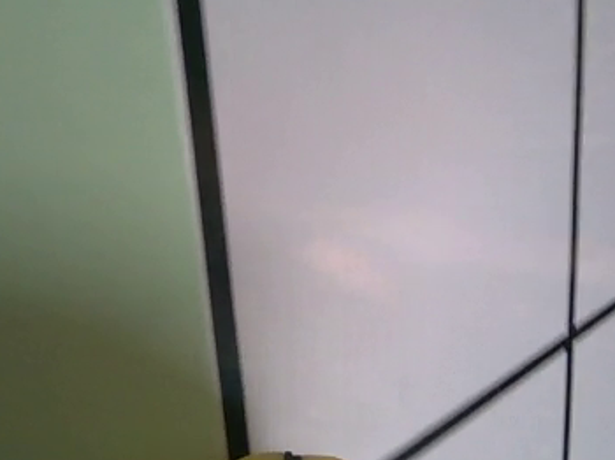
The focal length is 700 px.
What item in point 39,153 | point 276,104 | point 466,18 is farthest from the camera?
point 466,18

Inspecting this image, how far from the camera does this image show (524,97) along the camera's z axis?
0.137 meters

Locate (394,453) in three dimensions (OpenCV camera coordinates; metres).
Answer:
(0.015, 0.040, 0.123)

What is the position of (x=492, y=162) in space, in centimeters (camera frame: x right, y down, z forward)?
(3.5, -1.3, 13.2)

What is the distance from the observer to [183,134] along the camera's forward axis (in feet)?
0.271

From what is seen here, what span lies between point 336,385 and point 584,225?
0.086 metres

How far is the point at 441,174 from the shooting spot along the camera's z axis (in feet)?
0.397

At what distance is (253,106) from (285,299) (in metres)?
0.028

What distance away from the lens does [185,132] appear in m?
0.083

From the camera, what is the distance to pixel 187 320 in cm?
8.7

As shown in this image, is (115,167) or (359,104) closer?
(115,167)

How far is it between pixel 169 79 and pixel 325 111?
0.026 m

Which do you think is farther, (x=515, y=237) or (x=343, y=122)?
(x=515, y=237)

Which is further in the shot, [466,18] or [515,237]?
[515,237]

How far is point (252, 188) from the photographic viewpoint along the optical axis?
9.1cm

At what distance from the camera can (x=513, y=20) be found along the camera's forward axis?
130mm

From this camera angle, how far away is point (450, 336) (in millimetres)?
131

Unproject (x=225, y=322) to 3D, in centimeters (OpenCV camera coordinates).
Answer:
(-1.1, 1.2, 9.1)

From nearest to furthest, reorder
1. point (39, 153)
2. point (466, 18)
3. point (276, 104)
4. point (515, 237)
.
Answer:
point (39, 153) < point (276, 104) < point (466, 18) < point (515, 237)

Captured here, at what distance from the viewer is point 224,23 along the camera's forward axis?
0.277 ft

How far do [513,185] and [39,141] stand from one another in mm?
97

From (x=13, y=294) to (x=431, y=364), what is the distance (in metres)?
0.079

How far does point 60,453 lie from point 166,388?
15 mm
